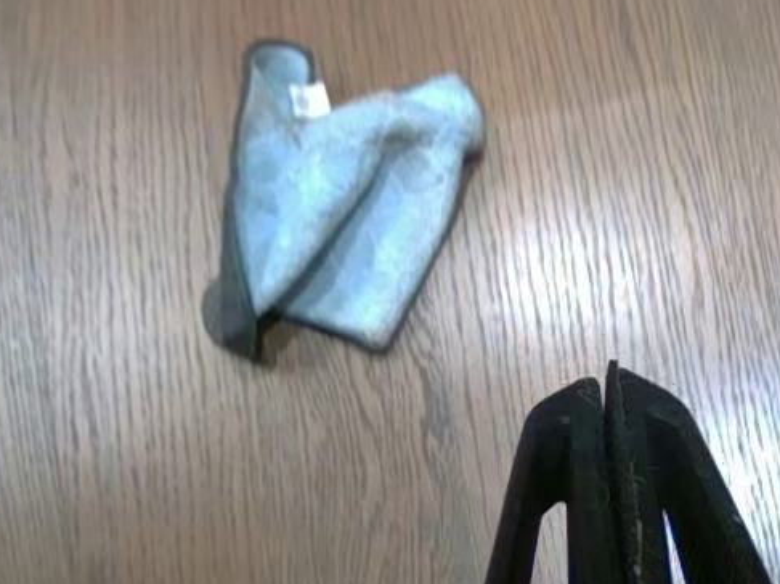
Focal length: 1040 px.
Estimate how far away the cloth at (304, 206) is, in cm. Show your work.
Physical size ≈ 12.8 cm
Endpoints: (227, 193), (446, 230)
Apparent size = √((446 - 227)² + (230 - 193)²) = 222 px
Distance = focal length · physical size / apparent size = 1040 · 12.8 / 222 = 60.0 cm
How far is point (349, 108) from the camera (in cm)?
60.2
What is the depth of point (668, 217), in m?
0.636
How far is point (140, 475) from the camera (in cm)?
63.9
